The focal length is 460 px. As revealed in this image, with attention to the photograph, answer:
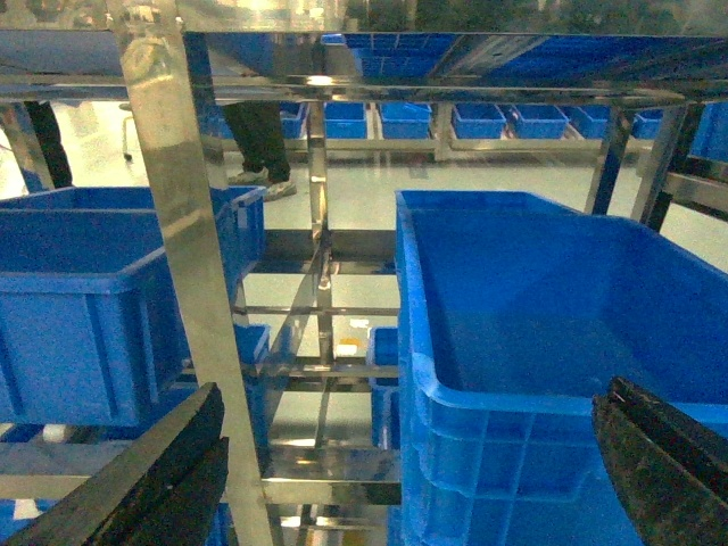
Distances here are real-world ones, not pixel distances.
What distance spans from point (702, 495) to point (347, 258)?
3.549 ft

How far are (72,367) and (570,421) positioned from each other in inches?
17.89

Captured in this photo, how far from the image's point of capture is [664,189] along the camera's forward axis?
966 mm

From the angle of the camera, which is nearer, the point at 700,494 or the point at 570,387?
the point at 700,494

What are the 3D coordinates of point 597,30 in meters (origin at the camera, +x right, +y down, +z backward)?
(0.121, -0.136, -0.245)

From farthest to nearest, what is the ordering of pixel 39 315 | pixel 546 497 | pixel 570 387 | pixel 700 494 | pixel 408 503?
pixel 570 387
pixel 39 315
pixel 408 503
pixel 546 497
pixel 700 494

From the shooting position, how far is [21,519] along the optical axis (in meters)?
0.659

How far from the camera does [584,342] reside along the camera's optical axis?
64.8 cm

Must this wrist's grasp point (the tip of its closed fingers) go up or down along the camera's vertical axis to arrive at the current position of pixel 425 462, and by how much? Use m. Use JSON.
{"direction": "down", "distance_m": 0.096}

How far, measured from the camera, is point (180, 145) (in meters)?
0.269

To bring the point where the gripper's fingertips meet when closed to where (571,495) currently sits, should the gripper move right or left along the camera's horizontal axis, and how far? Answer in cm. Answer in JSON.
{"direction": "right", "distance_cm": 11.7}

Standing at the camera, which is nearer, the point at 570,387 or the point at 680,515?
the point at 680,515

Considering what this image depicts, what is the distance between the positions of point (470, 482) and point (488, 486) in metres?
0.012

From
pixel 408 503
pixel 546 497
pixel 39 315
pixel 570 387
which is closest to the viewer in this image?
pixel 546 497

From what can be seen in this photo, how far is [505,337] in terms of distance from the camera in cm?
65.8

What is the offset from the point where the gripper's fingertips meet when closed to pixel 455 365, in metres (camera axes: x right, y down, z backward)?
(0.098, 0.084, -0.494)

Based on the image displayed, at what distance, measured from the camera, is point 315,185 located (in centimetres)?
104.3

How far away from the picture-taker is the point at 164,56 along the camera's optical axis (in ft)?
0.808

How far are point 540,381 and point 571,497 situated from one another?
0.294 meters

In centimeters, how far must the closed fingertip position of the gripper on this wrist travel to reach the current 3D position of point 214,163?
23.9

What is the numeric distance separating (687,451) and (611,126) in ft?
3.491

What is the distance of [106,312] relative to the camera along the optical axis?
0.436 m

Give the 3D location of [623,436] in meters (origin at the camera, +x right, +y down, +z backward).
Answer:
(0.051, 0.031, -0.093)

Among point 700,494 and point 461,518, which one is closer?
point 700,494

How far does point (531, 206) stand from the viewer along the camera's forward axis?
100.9 centimetres

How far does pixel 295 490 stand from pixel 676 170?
973mm

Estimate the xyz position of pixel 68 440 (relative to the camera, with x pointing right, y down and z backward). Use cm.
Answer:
(-31.6, 16.4, -47.7)
